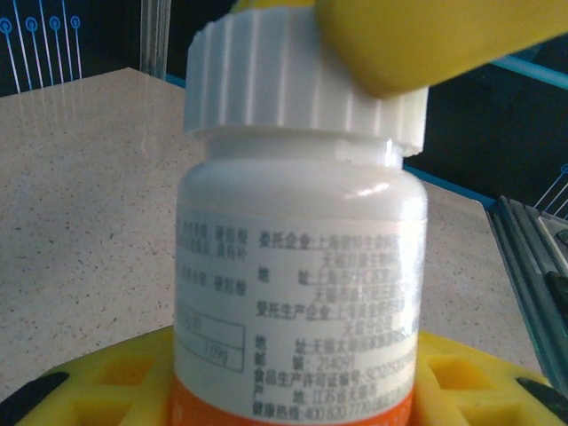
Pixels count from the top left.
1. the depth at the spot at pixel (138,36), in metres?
Approx. 0.662 metres.
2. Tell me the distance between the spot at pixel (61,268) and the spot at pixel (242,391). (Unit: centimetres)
Approx. 28.6 centimetres.
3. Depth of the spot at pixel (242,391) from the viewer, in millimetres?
Approx. 49 millimetres.
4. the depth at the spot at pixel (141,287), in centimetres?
Approx. 28.2 centimetres.
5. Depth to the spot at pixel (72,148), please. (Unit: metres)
Approx. 0.409 metres.
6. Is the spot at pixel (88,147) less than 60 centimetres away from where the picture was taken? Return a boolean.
True
